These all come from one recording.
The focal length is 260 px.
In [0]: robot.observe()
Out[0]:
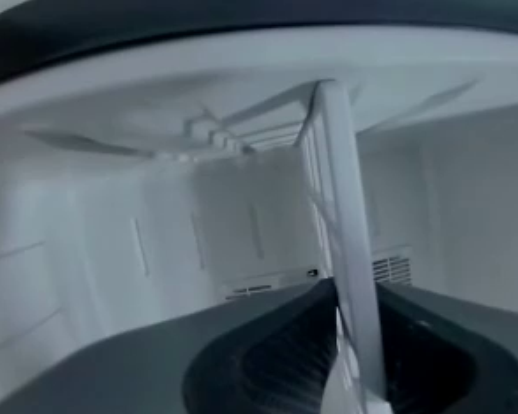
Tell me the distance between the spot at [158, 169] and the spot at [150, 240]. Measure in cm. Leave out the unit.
7.1
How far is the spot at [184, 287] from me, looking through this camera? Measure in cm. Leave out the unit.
28.9
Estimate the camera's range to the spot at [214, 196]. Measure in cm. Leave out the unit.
26.9
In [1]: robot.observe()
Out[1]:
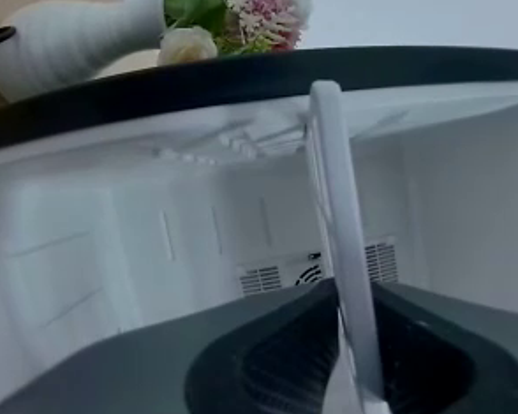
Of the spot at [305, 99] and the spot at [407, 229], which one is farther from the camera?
spot at [407, 229]
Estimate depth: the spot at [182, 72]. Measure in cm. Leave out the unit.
10.6
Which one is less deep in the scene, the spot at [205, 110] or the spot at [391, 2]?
spot at [205, 110]
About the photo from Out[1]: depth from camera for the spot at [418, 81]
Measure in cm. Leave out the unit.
9.6
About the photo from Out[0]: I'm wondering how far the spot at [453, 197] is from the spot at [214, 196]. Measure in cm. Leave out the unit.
23.0
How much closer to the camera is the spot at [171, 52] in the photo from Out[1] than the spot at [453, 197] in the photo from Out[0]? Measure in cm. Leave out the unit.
5.6
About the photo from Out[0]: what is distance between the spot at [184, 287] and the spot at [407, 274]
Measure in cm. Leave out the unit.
23.7
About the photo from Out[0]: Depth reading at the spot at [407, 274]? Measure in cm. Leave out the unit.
26.5
